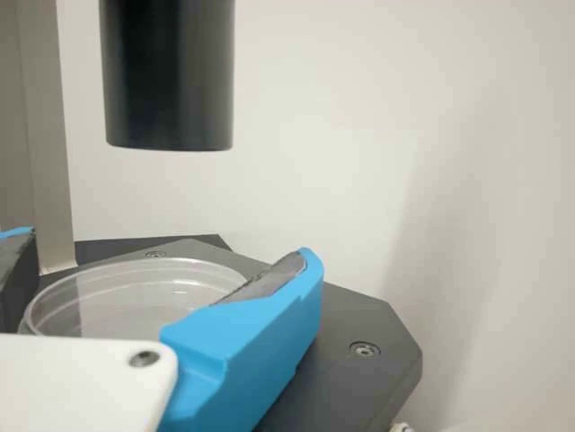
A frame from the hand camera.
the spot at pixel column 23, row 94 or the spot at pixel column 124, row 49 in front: spot at pixel column 124, row 49
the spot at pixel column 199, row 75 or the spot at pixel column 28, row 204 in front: spot at pixel column 199, row 75
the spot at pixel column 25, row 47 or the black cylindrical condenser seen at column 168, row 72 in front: black cylindrical condenser seen at column 168, row 72
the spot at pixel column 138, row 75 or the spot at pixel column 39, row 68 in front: spot at pixel column 138, row 75
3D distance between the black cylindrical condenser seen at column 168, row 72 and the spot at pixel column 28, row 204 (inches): 5.7
